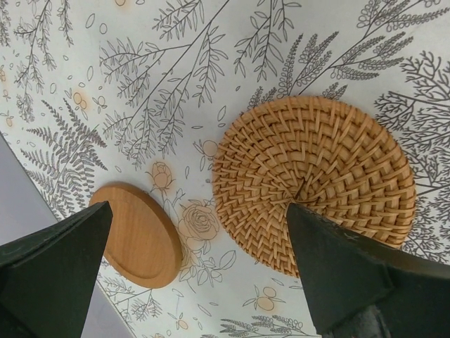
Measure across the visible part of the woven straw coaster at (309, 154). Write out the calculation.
Actual size ≈ 9.5 cm
Edges: (216, 208), (402, 154)
Size in pixels = sqrt((402 - 216)^2 + (208 - 154)^2) = 194 px
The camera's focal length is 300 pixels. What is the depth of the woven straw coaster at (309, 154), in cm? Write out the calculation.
Depth = focal length * actual size / size in pixels = 300 * 9.5 / 194 = 14.7 cm
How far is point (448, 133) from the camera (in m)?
0.114
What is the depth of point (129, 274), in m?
0.249
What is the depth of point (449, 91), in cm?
11.0
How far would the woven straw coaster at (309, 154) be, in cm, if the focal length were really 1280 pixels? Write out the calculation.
Depth = focal length * actual size / size in pixels = 1280 * 9.5 / 194 = 62.7 cm
